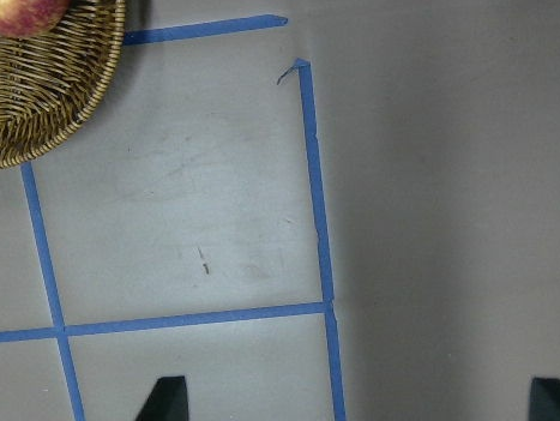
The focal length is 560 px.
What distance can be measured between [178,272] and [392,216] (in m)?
0.187

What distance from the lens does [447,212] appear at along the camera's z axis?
45.0 cm

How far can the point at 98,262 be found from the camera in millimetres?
484

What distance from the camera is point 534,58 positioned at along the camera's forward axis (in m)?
0.416

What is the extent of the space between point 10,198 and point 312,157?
25.3cm

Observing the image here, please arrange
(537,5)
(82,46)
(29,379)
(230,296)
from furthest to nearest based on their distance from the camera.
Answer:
(29,379) → (230,296) → (82,46) → (537,5)

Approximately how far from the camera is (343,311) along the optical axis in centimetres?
47.6

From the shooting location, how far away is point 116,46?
40.4 centimetres

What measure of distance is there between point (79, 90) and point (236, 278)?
0.195 meters

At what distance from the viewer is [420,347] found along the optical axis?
0.479 meters

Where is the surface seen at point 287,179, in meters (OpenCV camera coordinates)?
(0.006, -0.025, 0.454)

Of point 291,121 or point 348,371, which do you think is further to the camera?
point 348,371

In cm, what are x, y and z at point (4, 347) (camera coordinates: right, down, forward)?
(-24.5, 12.2, 51.0)

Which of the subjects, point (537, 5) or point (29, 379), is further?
point (29, 379)

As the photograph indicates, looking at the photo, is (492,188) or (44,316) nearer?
(492,188)

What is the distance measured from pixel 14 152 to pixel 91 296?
13.7 cm

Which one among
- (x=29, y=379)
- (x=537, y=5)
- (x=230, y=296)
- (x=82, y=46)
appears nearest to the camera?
(x=537, y=5)

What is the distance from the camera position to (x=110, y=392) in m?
0.512

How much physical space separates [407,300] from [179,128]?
23.6cm

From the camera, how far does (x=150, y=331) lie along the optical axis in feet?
1.624

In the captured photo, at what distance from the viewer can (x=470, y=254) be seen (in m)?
0.456

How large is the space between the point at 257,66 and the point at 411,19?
0.123 metres

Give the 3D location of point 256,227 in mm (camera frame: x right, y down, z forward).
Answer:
(-20, 14, 465)
